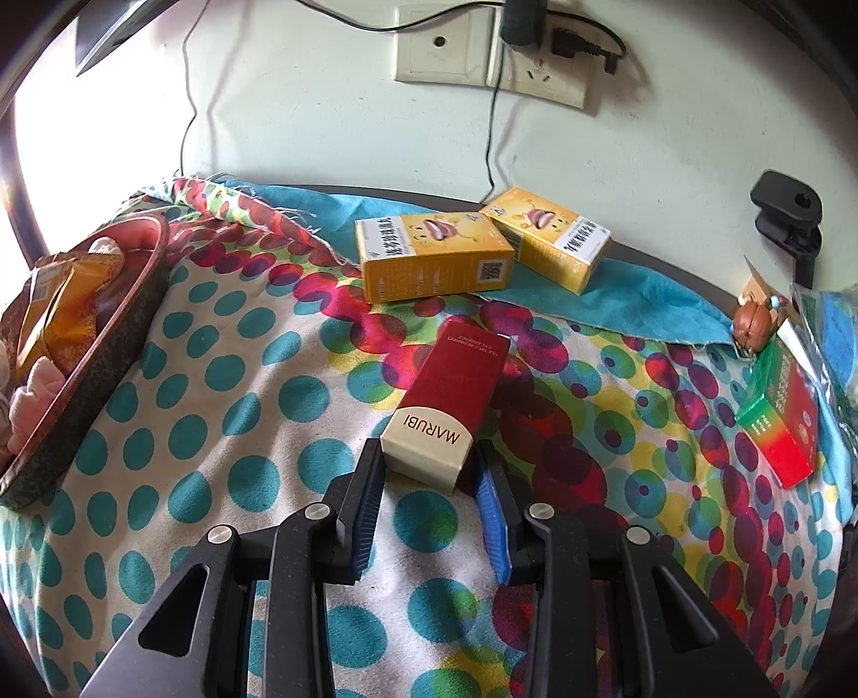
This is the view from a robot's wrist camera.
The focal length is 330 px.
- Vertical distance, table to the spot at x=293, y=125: 73 millimetres
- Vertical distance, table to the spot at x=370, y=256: 32 millimetres
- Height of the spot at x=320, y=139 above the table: 54 millimetres
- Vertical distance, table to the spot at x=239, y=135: 71 millimetres
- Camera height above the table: 124 millimetres
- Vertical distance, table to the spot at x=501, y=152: 54 millimetres
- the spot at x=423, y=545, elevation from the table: 0 millimetres
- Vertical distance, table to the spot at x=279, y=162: 28 millimetres
